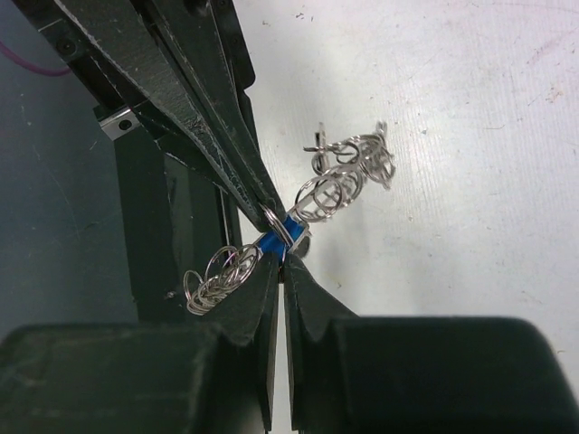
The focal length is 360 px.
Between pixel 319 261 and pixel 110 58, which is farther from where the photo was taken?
pixel 319 261

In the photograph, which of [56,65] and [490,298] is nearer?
[490,298]

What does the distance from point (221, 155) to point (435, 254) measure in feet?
1.02

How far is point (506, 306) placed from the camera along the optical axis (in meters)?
0.36

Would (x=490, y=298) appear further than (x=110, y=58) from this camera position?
Yes

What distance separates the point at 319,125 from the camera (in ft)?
1.34

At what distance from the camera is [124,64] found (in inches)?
4.56

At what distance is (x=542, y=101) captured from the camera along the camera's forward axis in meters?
0.36

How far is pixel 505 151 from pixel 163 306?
42.9 cm

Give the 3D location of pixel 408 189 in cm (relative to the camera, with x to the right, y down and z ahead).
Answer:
(13.0, -2.8, 38.4)

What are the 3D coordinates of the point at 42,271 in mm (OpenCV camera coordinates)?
(-343, 78, 492)

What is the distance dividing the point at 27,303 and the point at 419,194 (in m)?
0.54

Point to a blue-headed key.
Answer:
(272,242)

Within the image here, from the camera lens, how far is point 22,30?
51.2cm

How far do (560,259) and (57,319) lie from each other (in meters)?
0.61

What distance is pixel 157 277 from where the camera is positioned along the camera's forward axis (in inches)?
17.71

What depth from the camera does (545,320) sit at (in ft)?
1.15

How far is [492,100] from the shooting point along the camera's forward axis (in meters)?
0.37
